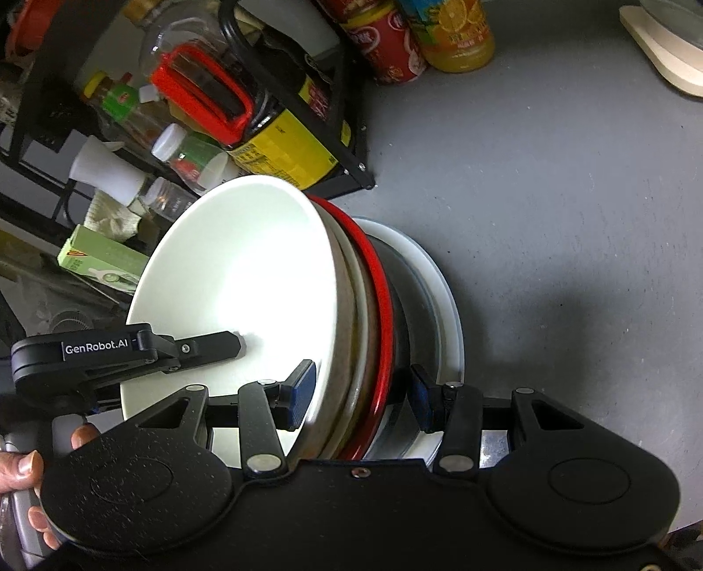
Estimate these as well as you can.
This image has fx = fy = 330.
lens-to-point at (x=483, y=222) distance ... 21.4 cm
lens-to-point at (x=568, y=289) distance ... 17.0 cm
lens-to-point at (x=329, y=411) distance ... 9.7 cm
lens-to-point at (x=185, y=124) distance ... 25.0 cm
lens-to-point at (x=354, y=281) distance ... 11.9 cm
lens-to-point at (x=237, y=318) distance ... 19.3 cm
